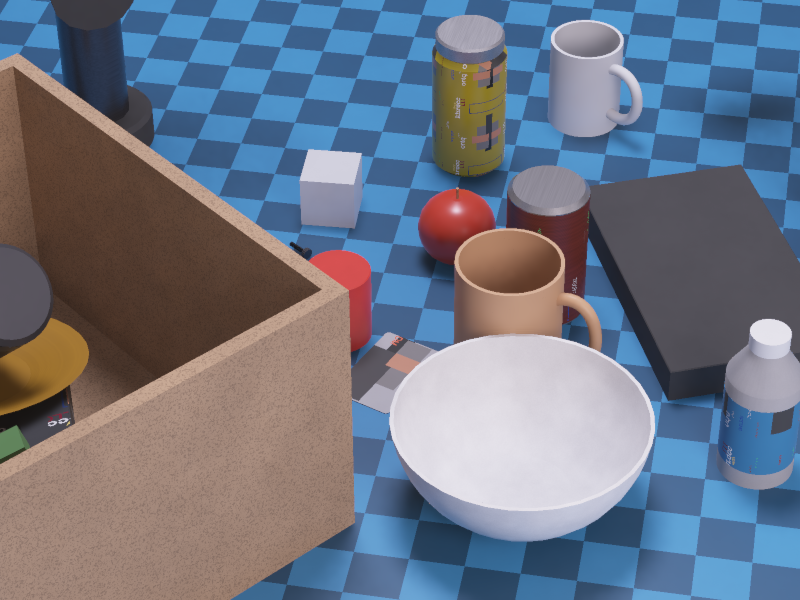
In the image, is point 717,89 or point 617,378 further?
point 717,89

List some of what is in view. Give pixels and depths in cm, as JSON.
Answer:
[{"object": "card", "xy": [385, 370], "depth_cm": 181.5}, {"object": "box", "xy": [694, 270], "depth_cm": 186.6}]

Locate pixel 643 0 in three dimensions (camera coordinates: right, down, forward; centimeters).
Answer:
(24.2, -29.7, 225.3)

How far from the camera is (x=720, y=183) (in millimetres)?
1960

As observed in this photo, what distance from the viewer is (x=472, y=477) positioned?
67.46 inches

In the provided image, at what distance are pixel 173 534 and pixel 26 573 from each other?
0.398ft

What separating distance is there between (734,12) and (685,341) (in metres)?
0.551

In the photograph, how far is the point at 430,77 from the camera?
84.55 inches

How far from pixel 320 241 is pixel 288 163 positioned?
0.393 feet

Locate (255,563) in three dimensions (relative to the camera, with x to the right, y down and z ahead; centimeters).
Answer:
(-10.3, 18.8, 162.2)

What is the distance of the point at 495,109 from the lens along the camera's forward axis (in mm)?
1980

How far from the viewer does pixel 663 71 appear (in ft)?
7.064

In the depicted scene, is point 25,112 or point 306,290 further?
point 25,112

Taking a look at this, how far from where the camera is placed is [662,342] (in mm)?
1794

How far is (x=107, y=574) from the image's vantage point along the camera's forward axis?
59.61 inches

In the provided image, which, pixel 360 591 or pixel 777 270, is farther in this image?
pixel 777 270

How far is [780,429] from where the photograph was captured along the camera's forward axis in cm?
167.2

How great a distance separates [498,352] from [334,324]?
0.221m
